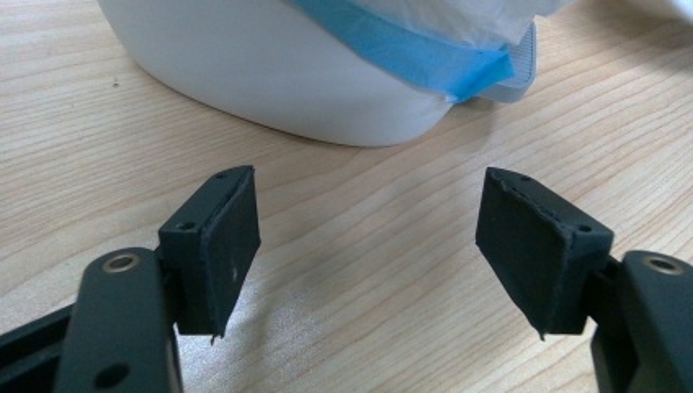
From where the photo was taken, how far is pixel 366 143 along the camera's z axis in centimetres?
16.6

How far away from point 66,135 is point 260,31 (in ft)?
0.33

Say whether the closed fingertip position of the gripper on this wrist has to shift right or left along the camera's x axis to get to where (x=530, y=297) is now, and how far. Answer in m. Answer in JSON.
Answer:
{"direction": "right", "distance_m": 0.035}

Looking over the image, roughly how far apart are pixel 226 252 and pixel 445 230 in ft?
0.34

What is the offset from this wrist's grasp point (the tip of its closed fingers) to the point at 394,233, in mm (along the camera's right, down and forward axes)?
(11, 14, 40)

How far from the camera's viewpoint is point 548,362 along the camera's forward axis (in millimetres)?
133

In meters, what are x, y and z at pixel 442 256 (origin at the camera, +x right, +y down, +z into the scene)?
(0.040, 0.025, 0.149)

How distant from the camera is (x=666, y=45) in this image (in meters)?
0.27

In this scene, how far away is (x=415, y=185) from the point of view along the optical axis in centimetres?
16.5

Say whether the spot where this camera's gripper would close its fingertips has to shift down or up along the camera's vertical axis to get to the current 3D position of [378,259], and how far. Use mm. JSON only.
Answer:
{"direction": "down", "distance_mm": 23}

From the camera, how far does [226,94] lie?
0.15 m

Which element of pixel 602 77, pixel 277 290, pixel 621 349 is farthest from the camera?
pixel 602 77

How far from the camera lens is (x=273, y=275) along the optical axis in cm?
13.4

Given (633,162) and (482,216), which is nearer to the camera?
(482,216)

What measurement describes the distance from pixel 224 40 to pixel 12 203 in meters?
0.10

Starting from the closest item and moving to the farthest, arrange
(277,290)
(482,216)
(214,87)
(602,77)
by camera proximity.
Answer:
1. (482,216)
2. (277,290)
3. (214,87)
4. (602,77)

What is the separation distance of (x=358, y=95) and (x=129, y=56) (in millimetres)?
127

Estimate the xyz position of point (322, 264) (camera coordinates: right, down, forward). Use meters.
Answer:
(-0.009, 0.026, 0.139)

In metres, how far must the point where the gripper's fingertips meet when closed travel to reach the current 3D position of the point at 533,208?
0.04

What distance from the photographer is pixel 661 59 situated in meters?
0.26

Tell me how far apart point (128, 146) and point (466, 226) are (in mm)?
152

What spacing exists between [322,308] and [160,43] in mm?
124

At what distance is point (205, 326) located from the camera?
0.252 ft

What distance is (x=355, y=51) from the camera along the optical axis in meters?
0.12

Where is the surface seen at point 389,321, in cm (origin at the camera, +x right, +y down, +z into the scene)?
(1.6, 4.6, 13.2)

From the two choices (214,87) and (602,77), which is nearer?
(214,87)
